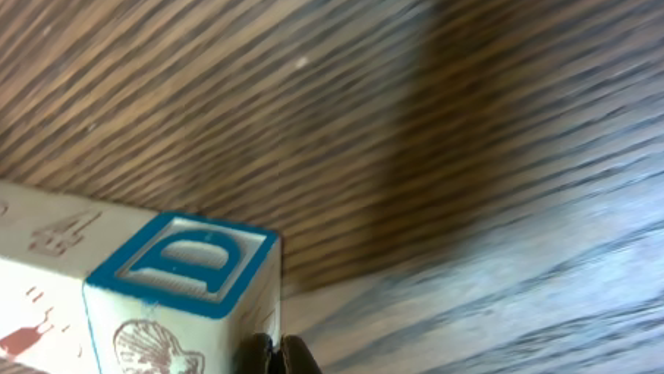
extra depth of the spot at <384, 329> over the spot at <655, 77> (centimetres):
3
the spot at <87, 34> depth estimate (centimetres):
9
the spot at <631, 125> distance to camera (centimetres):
8
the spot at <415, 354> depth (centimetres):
11
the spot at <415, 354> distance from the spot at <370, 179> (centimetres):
4
